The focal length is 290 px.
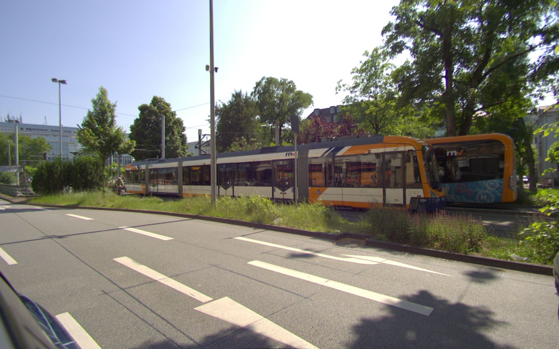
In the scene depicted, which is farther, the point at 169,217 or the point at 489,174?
the point at 489,174

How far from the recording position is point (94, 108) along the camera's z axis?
18632mm

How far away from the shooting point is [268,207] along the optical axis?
31.5ft

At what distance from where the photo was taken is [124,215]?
12825 mm

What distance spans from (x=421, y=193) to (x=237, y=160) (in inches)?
425

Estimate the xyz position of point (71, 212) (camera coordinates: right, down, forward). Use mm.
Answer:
(-10295, 1911, 14662)

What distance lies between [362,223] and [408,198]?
272cm

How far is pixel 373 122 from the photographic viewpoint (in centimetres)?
3916

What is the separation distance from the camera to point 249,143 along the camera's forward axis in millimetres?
34559

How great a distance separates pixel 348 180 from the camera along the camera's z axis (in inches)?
598

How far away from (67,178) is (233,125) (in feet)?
56.9

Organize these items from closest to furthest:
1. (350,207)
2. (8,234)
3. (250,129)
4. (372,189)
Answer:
(8,234) → (372,189) → (350,207) → (250,129)

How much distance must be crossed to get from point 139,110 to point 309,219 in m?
48.9

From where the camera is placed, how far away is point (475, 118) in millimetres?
20282

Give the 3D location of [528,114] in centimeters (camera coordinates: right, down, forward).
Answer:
(1653, -377, 1896)

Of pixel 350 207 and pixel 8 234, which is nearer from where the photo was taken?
pixel 8 234

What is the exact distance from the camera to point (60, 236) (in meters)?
7.78

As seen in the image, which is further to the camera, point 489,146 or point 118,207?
point 118,207

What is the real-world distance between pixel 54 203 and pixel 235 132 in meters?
19.0

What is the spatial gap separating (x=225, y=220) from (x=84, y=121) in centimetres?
1369

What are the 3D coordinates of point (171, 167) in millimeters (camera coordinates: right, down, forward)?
(-8508, -506, 23956)

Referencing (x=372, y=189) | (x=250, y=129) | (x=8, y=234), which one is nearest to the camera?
(x=8, y=234)

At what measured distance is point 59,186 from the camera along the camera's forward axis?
21713mm
